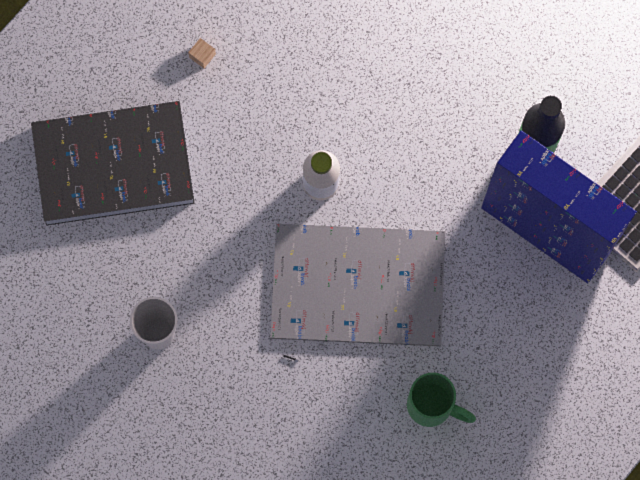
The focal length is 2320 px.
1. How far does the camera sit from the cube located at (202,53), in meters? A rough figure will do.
3.4 meters from the camera.
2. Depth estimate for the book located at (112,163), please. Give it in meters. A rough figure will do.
That's 3.4 meters.
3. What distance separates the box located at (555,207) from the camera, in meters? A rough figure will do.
That's 3.1 meters.
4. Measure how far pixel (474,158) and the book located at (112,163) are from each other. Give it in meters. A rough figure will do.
That's roughly 0.5 meters.
